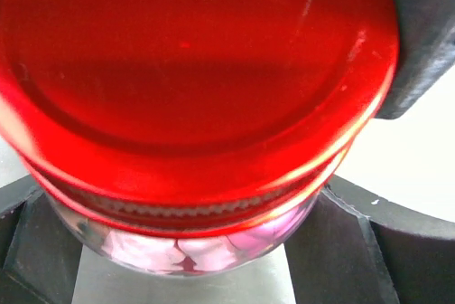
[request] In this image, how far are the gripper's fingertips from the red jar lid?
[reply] ~101 millimeters.
